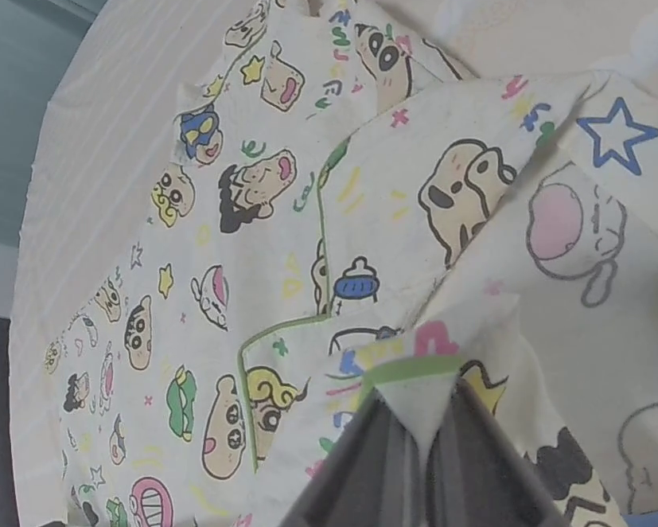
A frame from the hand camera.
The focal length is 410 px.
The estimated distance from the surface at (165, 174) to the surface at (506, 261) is 24.0 cm.
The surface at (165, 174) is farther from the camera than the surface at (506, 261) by 15.1 cm.
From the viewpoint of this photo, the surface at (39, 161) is 105.7 cm away.
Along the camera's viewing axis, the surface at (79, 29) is 129.7 cm out.
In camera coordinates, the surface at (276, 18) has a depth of 24.7 cm.
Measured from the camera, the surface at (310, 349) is 17.2 cm away.
